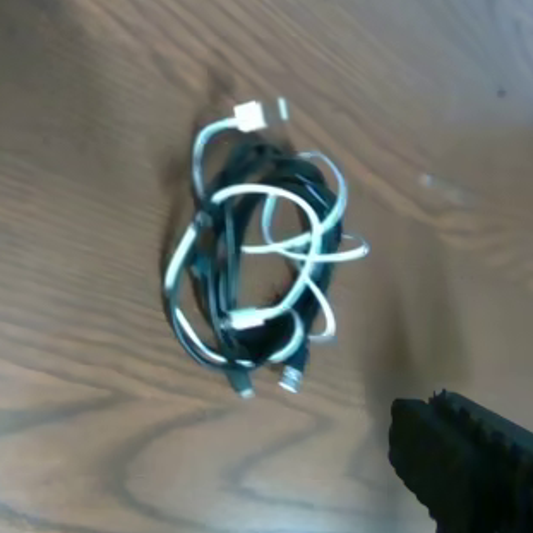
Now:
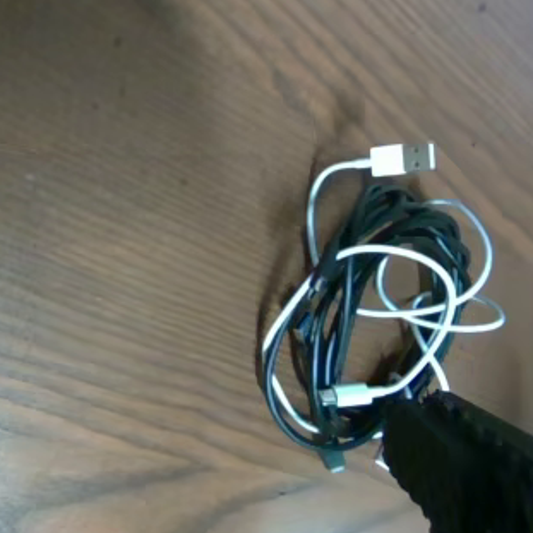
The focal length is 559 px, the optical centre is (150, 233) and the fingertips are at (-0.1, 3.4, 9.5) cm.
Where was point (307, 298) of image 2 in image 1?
[197, 240]
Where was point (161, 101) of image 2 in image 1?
[56, 80]
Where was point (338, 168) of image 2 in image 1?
[213, 129]
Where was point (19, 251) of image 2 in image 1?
out of view
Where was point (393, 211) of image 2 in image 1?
[260, 161]
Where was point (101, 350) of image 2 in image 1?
[24, 295]
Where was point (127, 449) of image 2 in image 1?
[55, 383]
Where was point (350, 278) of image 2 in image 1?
[230, 219]
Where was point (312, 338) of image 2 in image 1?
[206, 273]
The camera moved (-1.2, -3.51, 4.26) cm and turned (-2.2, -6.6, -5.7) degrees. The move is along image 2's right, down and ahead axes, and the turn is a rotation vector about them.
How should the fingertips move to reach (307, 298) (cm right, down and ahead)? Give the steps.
Match in image 1: (197, 240)
Lens distortion: small
Without the rotation = (197, 240) rotated by (2.2, 6.6, 5.7) degrees = (263, 226)
Shift in y = 226 - 298 = -72 px
Pixels from centre = 226 - 233 = -7 px
Depth = (focal length · move down - pixels from centre · move ahead) / shift = (559 · (-3.51) - (-7) · 4.26) / (-72) = (-1962.09 - (-29.82)) / (-72) = -1932.27 / (-72) = 26.8 cm
Right of the camera = (x - centre x) · depth / focal length = (307 - 150) · 26.8 / 559 = 7.5 cm
Down from the camera = (y - centre y) · depth / focal length = (298 - 233) · 26.8 / 559 = 3.1 cm
Offset = (right, down, depth) - fingertips = (7.5, 3.1, 26.8) - (-0.1, 3.4, 9.5) = (7.6, -0.3, 17.3) cm
Would the fingertips close on that exact spot? no
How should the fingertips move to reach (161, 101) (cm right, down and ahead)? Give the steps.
Match in image 1: (56, 80)
Lens distortion: small
Without the rotation = (56, 80) rotated by (2.2, 6.6, 5.7) degrees = (137, 53)
Shift in y = 53 - 101 = -48 px
Pixels from centre = 53 - 233 = -180 px
Depth = (focal length · move down - pixels from centre · move ahead) / shift = (559 · (-3.51) - (-180) · 4.26) / (-48) = (-1962.09 - (-766.8)) / (-48) = -1195.29 / (-48) = 24.9 cm
Right of the camera = (x - centre x) · depth / focal length = (161 - 150) · 24.9 / 559 = 0.5 cm
Down from the camera = (y - centre y) · depth / focal length = (101 - 233) · 24.9 / 559 = -5.9 cm
Offset = (right, down, depth) - fingertips = (0.5, -5.9, 24.9) - (-0.1, 3.4, 9.5) = (0.6, -9.3, 15.4) cm
Would the fingertips close on that exact spot? no
